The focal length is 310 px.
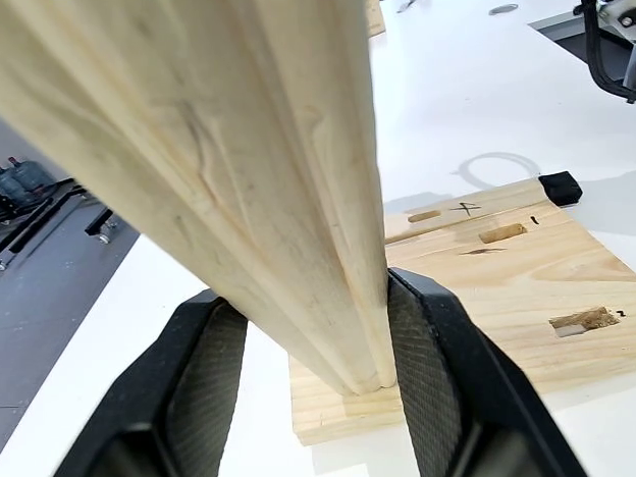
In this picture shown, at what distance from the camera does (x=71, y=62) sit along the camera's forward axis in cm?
3.9

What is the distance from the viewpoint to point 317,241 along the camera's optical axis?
0.065m

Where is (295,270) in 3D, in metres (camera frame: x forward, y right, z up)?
(0.070, -0.005, -0.007)

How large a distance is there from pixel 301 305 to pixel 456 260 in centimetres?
18.9

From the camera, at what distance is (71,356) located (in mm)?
369

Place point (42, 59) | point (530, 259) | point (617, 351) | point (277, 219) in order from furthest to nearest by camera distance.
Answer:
point (530, 259), point (617, 351), point (277, 219), point (42, 59)

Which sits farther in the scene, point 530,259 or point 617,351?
point 530,259

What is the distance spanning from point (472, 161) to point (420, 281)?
1.135 feet

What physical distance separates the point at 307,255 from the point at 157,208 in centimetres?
3.0

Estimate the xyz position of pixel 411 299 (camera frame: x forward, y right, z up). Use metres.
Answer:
(0.073, 0.022, -0.015)

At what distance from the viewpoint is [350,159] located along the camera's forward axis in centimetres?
5.7

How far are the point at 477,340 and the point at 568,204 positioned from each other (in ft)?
0.985

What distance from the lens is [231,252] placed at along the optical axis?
6.3 cm

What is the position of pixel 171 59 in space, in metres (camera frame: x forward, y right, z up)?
(0.040, -0.018, 0.022)

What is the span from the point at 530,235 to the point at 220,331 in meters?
0.260

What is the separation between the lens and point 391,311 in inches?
3.50

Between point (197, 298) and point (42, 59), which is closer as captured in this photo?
point (42, 59)

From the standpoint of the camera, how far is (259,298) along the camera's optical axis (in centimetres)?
7.6

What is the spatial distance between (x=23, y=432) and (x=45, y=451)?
0.169ft

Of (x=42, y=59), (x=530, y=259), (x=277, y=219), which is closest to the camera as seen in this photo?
(x=42, y=59)

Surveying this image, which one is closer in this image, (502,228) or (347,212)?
(347,212)

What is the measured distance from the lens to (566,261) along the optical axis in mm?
220

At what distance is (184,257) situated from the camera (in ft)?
0.204
